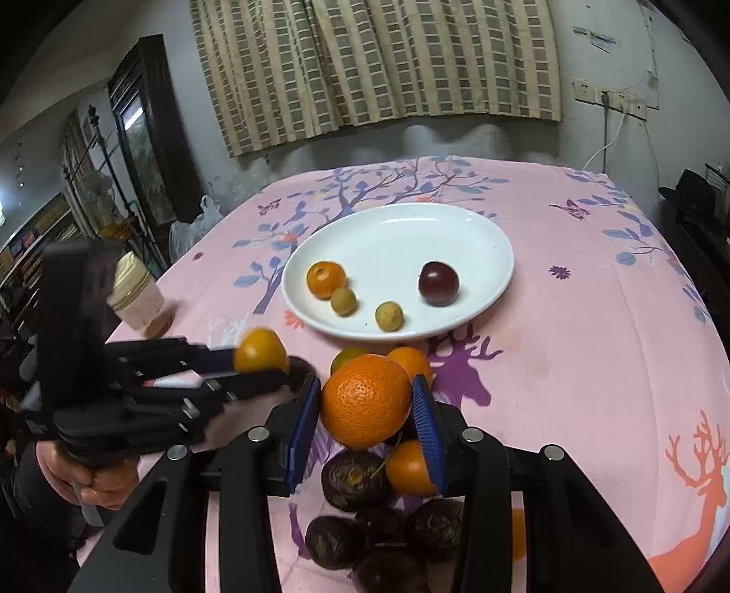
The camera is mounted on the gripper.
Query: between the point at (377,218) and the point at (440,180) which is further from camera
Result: point at (440,180)
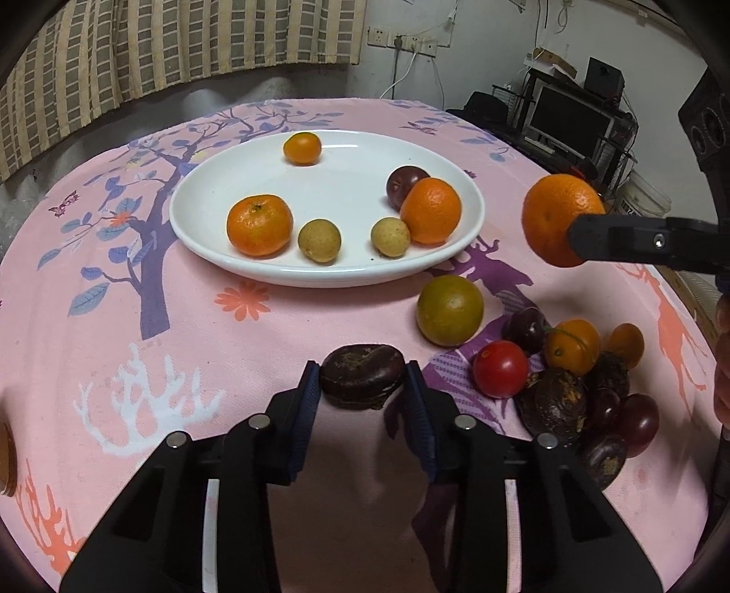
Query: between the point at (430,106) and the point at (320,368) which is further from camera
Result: point at (430,106)
